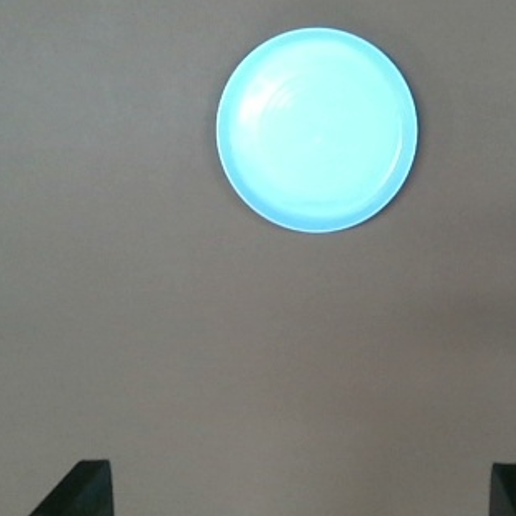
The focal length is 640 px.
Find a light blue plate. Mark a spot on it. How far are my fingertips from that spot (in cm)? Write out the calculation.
Where the fingertips would meet: at (300, 499), depth ≈ 16.4 cm
Light blue plate: at (315, 108), depth ≈ 59.9 cm
Forward = object depth - fingertip depth = 59.9 - 16.4 = 43.5 cm
Right of the fingertips ≈ -1.4 cm
Down from the fingertips ≈ -20.1 cm
Total distance = √(forward² + right² + down²) = √(43.5² + (-1.4)² + (-20.1)²) = 47.9 cm
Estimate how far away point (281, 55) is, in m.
0.59
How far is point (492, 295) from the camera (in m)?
0.63
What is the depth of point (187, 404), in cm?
66.0
